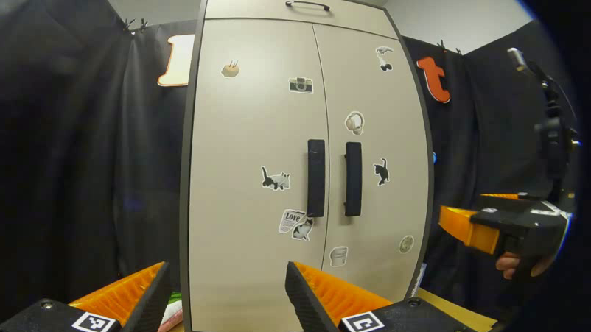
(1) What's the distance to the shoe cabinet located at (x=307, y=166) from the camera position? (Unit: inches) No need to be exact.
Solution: 15 inches
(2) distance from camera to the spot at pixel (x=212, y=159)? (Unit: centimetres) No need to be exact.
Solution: 38 centimetres
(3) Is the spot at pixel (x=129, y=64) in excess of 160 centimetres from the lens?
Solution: Nope
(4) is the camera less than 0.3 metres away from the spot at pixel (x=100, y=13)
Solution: Nope
